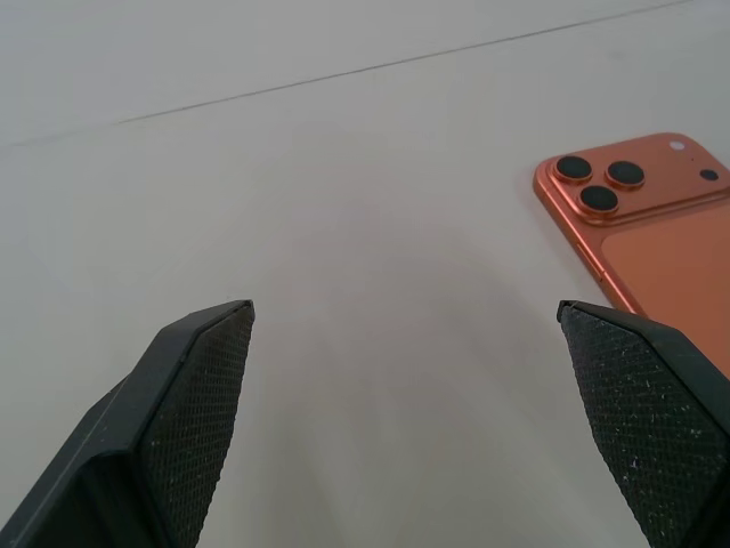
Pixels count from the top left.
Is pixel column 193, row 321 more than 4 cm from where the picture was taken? Yes.
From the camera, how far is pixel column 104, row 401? About 0.064 m.
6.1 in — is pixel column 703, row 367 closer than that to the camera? Yes.
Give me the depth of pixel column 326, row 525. About 0.115 m.
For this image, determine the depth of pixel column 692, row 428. About 0.061 m.
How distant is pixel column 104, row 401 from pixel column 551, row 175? About 0.183 m.
